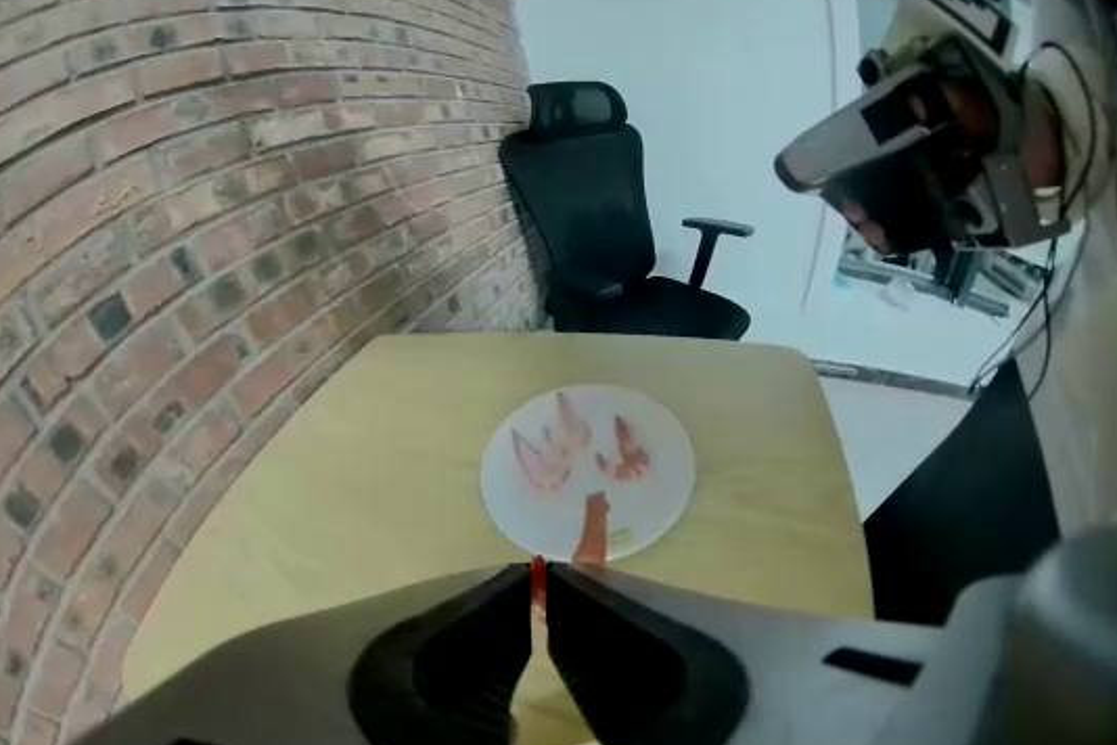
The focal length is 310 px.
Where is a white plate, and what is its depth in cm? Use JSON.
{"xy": [563, 450], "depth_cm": 24.0}
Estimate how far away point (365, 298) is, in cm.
48.1
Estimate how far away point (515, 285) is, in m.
0.972
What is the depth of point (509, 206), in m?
0.865
